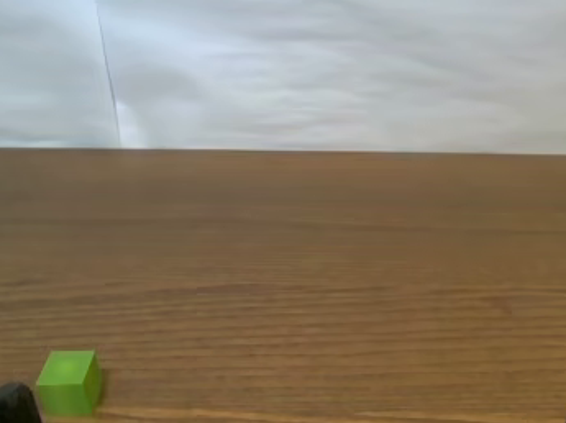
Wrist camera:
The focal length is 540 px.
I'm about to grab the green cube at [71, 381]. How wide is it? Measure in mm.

roughly 34 millimeters

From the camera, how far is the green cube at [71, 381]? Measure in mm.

Around 294 millimeters.

